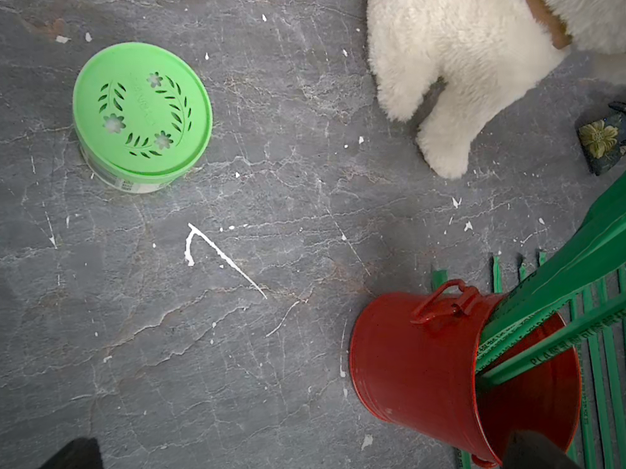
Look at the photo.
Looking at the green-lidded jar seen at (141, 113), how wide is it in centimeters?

It's about 7.1cm across.

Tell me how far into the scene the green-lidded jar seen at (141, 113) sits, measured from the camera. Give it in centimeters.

I'd estimate 21.6cm.

